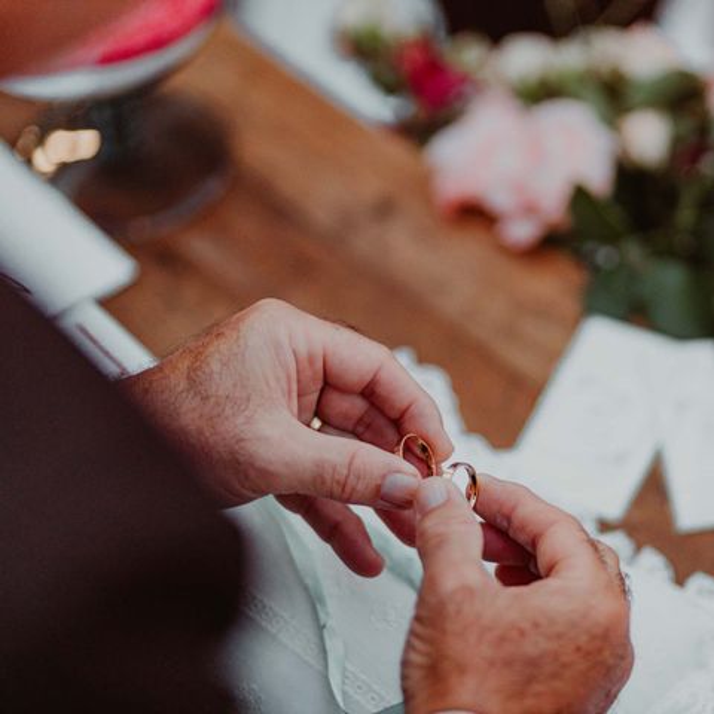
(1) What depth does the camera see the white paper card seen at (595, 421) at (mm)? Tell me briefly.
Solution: About 973mm from the camera.
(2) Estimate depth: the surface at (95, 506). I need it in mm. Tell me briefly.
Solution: Roughly 654mm.
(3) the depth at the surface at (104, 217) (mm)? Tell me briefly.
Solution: About 1068mm from the camera.
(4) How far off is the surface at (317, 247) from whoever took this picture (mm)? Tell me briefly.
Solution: Maybe 1059mm.
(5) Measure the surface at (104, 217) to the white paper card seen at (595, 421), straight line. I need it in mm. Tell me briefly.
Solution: That's roughly 356mm.
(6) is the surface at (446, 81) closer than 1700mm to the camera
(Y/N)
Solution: Y
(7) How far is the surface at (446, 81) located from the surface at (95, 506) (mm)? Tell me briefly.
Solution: Best guess: 562mm.
